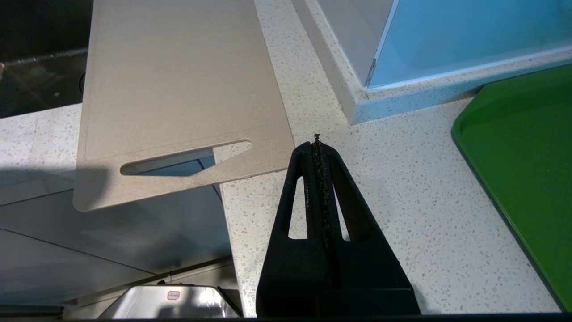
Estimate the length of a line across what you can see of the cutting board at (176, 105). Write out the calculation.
True span ≈ 26.5 cm
Opposite edges: (82, 105), (283, 105)
Span in the image = 283 - 82 = 201 px
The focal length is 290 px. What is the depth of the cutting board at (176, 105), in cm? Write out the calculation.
Distance from the camera = focal length * true span / span in the image = 290 * 26.5 / 201 = 38.2 cm
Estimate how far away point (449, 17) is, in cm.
26.3
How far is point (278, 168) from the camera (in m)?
0.328
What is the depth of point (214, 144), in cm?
34.7
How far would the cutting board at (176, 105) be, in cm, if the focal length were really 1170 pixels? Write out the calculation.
Distance from the camera = focal length * true span / span in the image = 1170 * 26.5 / 201 = 154.3 cm
